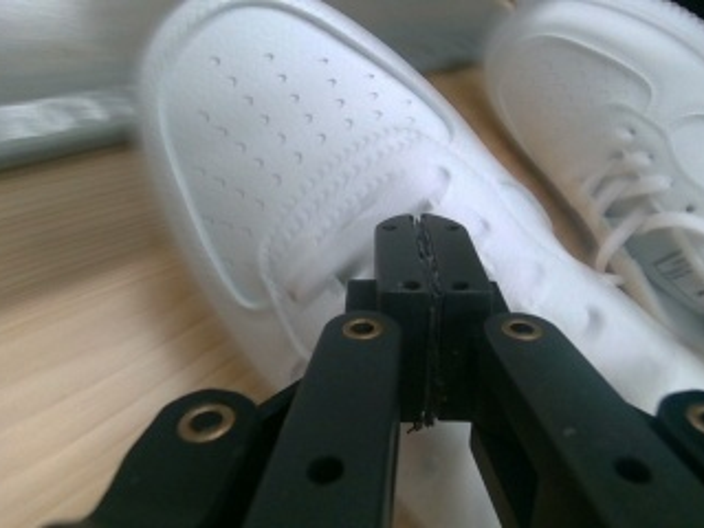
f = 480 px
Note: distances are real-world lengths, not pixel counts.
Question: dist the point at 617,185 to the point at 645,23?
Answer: approximately 0.083 metres

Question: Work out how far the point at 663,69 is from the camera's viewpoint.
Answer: approximately 0.226 metres

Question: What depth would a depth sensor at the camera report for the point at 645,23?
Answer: approximately 0.231 metres

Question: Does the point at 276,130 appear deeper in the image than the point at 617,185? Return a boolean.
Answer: false

